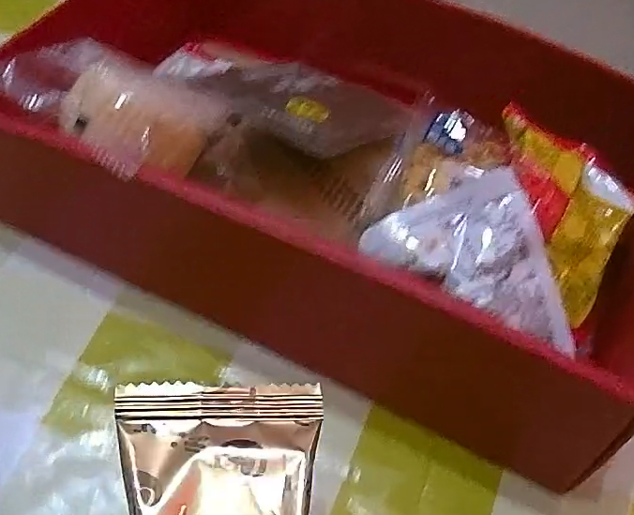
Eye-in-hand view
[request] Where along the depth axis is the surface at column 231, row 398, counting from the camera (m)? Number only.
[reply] 0.147
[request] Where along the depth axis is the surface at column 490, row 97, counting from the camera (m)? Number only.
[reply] 0.351
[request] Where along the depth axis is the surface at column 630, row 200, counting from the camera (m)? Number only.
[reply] 0.289
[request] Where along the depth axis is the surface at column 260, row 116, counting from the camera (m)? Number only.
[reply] 0.280
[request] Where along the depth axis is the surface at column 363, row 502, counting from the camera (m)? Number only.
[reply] 0.233
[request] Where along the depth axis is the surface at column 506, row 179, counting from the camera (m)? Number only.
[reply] 0.268
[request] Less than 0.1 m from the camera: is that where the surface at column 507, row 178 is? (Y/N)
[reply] N
